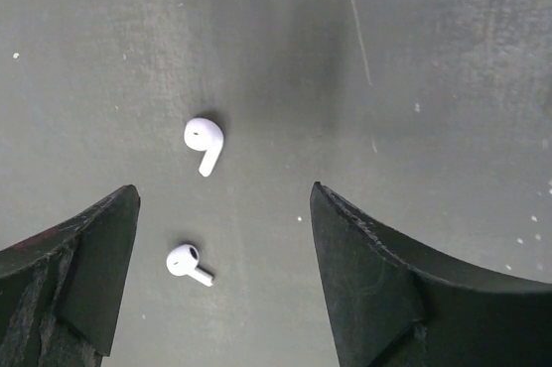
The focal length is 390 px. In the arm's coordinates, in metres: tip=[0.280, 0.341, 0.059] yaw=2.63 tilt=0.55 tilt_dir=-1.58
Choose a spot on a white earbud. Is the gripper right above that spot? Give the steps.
White earbud: pixel (202, 134)
Where the gripper would land: (251, 147)
Error right in the picture ≈ -0.022 m
Error up in the picture ≈ 0.008 m
Picture right, in the arm's axes = (cos(yaw), sin(yaw)) = (cos(2.63), sin(2.63)) = (-0.872, 0.490)
Picture up, in the arm's axes = (-sin(yaw), cos(yaw)) = (-0.490, -0.872)
Move = error right · picture right + error up · picture up = -0.022 · (-0.872, 0.490) + 0.008 · (-0.490, -0.872) = (0.015, -0.018) m
Goal = tip + move = (0.280, 0.341) + (0.015, -0.018) = (0.295, 0.323) m
Length of the move = √(0.015² + (-0.018)²) = 0.023 m
Lined up (within 0.02 m)? 0.023 ≥ 0.02, so no
